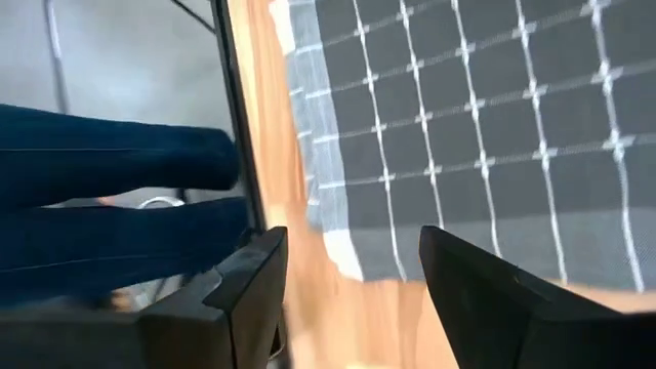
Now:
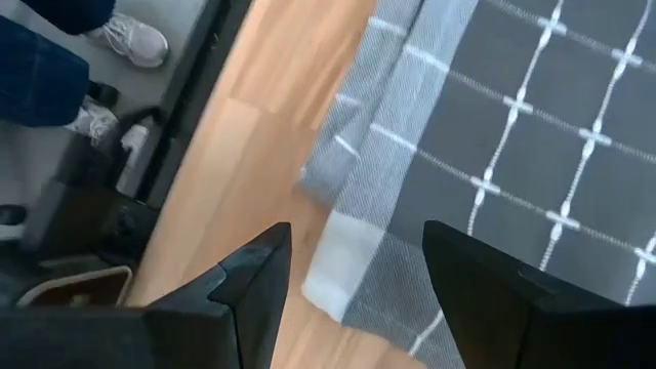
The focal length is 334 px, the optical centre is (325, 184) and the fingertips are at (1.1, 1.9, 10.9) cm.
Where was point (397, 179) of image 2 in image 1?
[343, 202]
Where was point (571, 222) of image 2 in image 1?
[437, 169]
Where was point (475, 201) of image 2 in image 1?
[386, 189]
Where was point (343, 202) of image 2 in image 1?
[325, 227]
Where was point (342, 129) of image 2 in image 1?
[311, 194]
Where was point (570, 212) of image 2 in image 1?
[434, 163]
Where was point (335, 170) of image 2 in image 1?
[315, 215]
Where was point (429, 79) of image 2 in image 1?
[332, 146]
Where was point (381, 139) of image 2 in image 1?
[325, 190]
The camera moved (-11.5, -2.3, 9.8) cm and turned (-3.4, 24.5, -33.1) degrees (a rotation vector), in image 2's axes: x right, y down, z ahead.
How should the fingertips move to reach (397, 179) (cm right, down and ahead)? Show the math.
In image 1: (343, 202)
Lens distortion: small
Without the rotation = (343, 202) rotated by (3.4, -24.5, 33.1) degrees = (194, 148)
Parallax in x = 194 - 397 = -203 px
Pixels from centre = 194 - 325 = -131 px
Depth = (focal length * move right - pixels from centre * move ahead) / parallax = (334 * (-11.5) - (-131) * 9.8) / (-203) = (-3841 - (-1283.8)) / (-203) = -2557.2 / (-203) = 12.6 cm
Right of the camera = (x - centre x) * depth / focal length = (397 - 325) * 12.6 / 334 = 2.7 cm
Down from the camera = (y - centre y) * depth / focal length = (179 - 184) * 12.6 / 334 = -0.2 cm
Offset = (right, down, depth) - fingertips = (2.7, -0.2, 12.6) - (1.1, 1.9, 10.9) = (1.6, -2.1, 1.7) cm
Between the fingers? no
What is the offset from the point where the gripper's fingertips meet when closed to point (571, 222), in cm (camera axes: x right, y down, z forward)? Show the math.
In image 1: (437, 169)
Lens distortion: small
Without the rotation = (437, 169) rotated by (3.4, -24.5, 33.1) degrees = (294, 172)
Parallax in x = 294 - 571 = -277 px
Pixels from centre = 294 - 325 = -31 px
Depth = (focal length * move right - pixels from centre * move ahead) / parallax = (334 * (-11.5) - (-31) * 9.8) / (-277) = (-3841 - (-303.8)) / (-277) = -3537.2 / (-277) = 12.8 cm
Right of the camera = (x - centre x) * depth / focal length = (571 - 325) * 12.8 / 334 = 9.4 cm
Down from the camera = (y - centre y) * depth / focal length = (222 - 184) * 12.8 / 334 = 1.5 cm
Offset = (right, down, depth) - fingertips = (9.4, 1.5, 12.8) - (1.1, 1.9, 10.9) = (8.3, -0.4, 1.9) cm
Between the fingers? no
